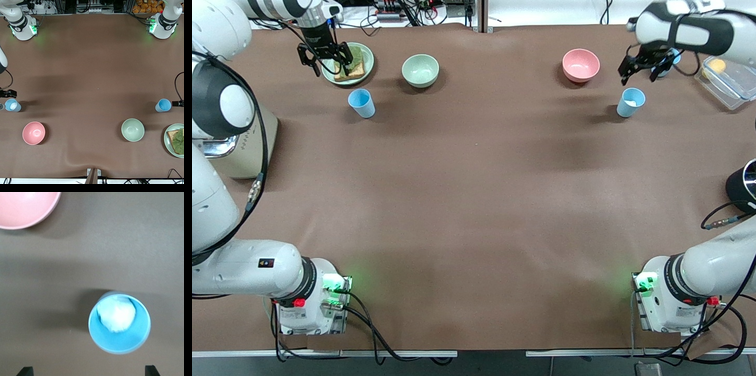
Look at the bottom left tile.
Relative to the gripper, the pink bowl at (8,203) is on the left.
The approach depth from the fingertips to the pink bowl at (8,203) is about 122mm.
